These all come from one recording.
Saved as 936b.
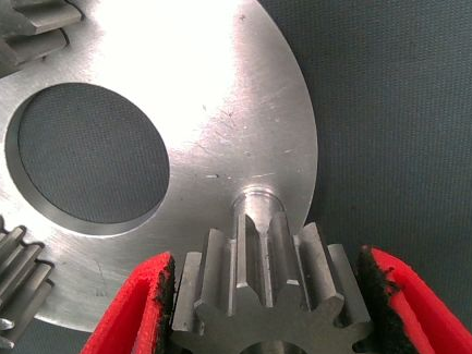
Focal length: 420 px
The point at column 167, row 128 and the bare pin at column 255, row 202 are 3 cm apart.
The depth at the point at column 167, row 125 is 12 cm.
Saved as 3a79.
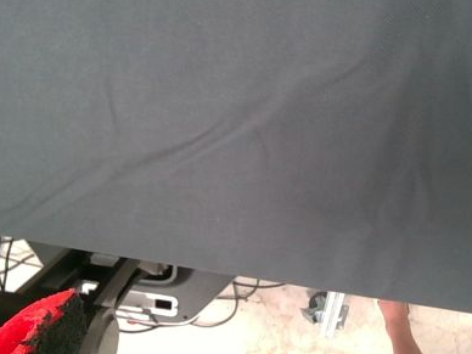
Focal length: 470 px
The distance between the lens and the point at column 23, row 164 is 26 cm.
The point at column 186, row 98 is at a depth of 24 cm.
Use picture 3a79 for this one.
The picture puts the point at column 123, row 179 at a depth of 26 cm.
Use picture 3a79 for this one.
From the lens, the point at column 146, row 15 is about 22 cm away.
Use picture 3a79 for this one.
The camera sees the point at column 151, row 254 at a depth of 28 cm.
